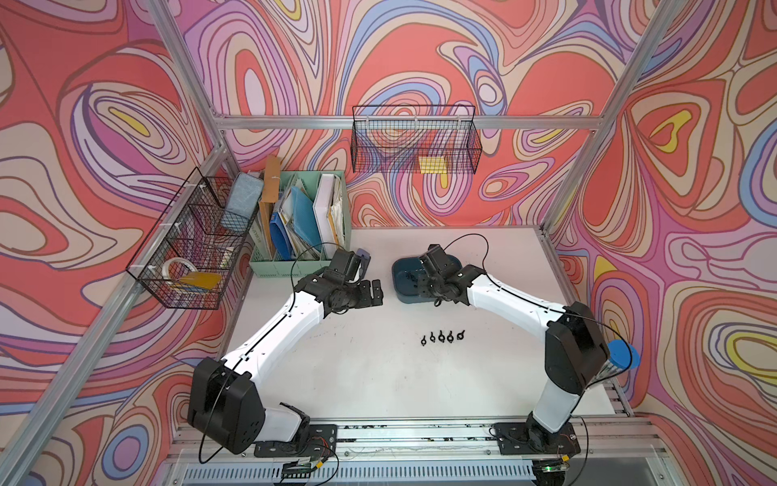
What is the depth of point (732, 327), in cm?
59.2
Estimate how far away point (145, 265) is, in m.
0.63
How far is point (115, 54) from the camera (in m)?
0.60
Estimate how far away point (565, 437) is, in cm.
75.0
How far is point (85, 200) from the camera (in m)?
0.53
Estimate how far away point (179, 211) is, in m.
0.74
